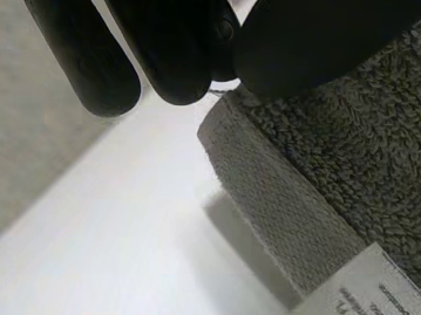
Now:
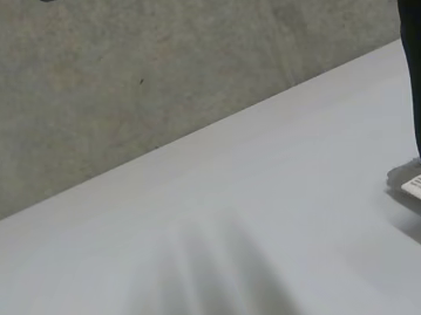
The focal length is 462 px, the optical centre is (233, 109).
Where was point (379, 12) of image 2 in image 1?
out of view
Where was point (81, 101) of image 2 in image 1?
[22, 98]
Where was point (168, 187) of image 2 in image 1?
[151, 154]
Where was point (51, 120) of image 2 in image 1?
out of view
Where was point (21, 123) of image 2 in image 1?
out of view
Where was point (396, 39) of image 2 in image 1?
out of view
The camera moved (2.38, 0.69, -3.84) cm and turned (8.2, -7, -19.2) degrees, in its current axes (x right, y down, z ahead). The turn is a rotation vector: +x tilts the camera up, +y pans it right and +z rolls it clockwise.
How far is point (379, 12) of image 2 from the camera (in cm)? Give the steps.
Same point in image 1: out of view, so can't triangulate
Estimated depth ≈ 73.2 cm
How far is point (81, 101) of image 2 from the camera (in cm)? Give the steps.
Same point in image 1: (22, 98)
Lens distortion: small
Without the rotation = (22, 98) rotated by (-8.2, 7, 19.2) degrees = (90, 106)
Shift in x = 90 − 81 = 9 px, too small to triangulate
Estimated depth ≈ 64.9 cm
